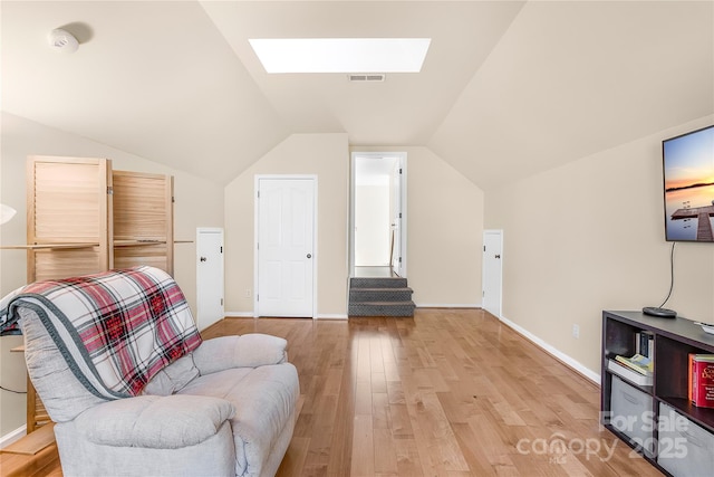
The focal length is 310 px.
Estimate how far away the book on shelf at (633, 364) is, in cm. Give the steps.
Endpoints: (615, 356), (652, 371)
Actual size ≈ 24.4 cm
Apparent size = √((652 − 615)² + (371 − 356)²) = 40 px
Depth = focal length × actual size / apparent size = 310 × 24.4 / 40 = 189.1 cm
